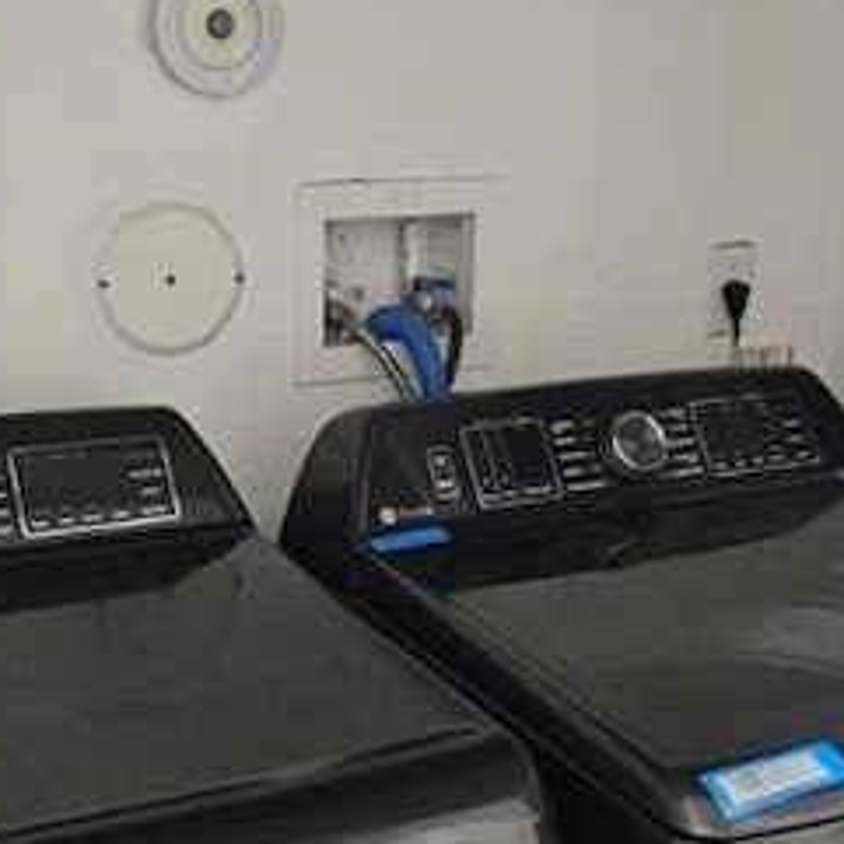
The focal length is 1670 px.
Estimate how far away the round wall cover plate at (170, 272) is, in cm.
167.0
